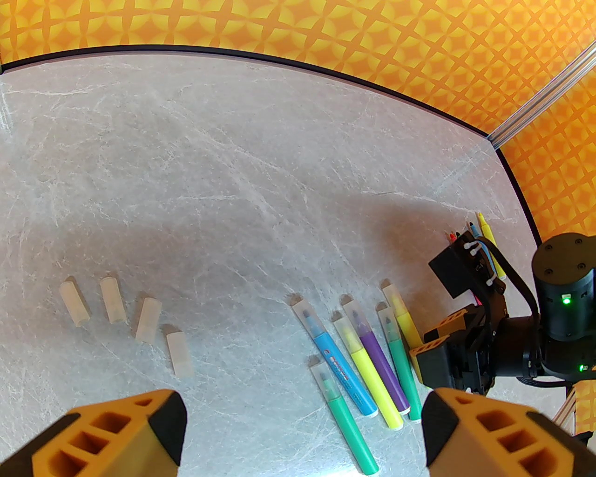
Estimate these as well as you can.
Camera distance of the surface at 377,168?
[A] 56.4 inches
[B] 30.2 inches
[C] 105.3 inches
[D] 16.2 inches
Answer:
[D]
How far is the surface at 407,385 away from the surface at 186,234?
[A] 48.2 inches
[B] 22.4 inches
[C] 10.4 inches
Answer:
[C]
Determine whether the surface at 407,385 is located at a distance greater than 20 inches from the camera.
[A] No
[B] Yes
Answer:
[A]
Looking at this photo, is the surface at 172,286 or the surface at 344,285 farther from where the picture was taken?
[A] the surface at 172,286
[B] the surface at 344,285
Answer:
[B]
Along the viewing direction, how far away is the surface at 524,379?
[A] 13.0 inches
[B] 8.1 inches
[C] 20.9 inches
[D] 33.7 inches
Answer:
[B]
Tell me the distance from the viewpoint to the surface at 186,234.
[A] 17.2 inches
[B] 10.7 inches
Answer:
[B]
